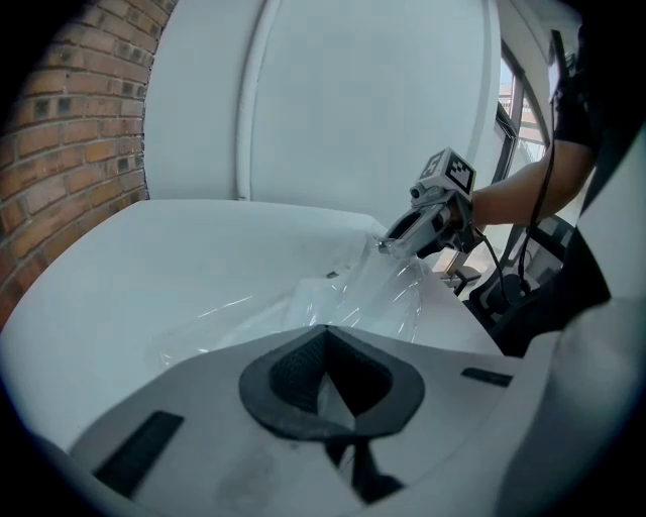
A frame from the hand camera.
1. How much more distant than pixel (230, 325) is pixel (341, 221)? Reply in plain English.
Approximately 28.0 cm.
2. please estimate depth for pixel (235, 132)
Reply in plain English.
It's roughly 33.7 cm from the lens.
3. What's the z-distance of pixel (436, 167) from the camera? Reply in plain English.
It's roughly 17.7 cm from the lens.
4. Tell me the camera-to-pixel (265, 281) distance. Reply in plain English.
The depth is 16.8 cm.
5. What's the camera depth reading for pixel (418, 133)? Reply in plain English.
Close to 41.4 cm.
